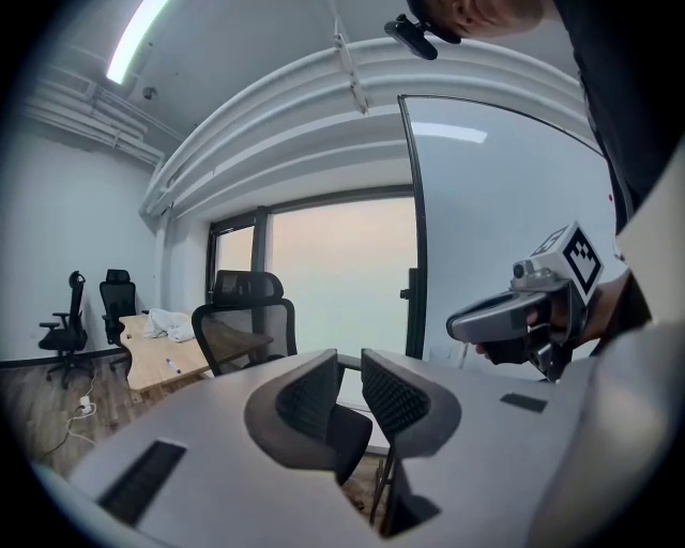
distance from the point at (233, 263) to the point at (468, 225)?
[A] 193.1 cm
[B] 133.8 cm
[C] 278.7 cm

A

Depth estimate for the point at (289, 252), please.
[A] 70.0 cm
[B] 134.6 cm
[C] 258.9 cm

B

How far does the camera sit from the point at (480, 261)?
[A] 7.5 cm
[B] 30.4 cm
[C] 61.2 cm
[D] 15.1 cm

B

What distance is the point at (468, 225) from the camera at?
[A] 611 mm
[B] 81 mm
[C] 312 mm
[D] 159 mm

C

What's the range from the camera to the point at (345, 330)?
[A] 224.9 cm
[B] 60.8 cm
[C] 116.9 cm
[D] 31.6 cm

C

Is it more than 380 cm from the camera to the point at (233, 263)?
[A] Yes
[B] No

B

